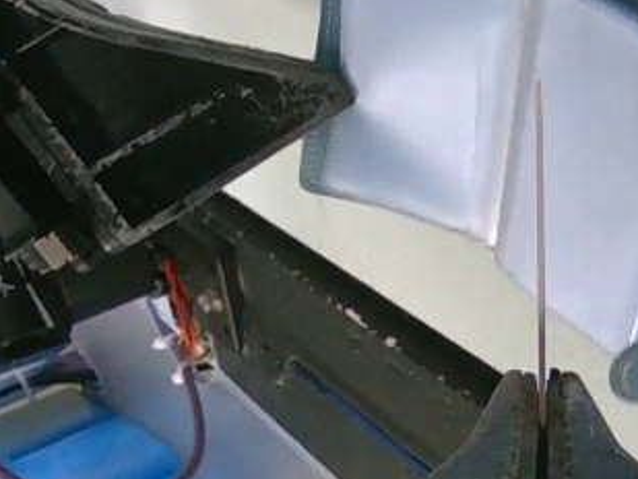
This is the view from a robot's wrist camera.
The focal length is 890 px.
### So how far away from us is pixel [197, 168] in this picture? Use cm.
About 29.2 cm.

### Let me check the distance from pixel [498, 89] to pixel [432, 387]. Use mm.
About 150 mm.

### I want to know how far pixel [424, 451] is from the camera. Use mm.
About 382 mm.

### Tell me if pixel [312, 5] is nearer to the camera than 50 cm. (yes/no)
Yes.

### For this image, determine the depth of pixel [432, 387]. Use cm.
About 35.7 cm.

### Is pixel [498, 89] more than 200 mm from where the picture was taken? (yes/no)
Yes.

